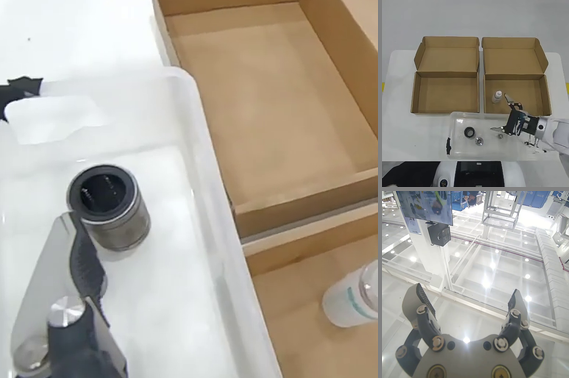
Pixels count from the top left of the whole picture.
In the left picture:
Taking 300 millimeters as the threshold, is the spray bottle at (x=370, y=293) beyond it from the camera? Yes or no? No
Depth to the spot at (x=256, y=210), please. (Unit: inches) I'd estimate 10.9 inches.
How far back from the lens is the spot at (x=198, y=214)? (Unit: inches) 13.7 inches.
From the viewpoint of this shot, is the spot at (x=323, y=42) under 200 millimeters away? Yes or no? No
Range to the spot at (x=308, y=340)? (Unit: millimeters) 286 millimeters, roughly.
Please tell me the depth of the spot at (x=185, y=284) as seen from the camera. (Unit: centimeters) Roughly 32.1 centimeters from the viewpoint.
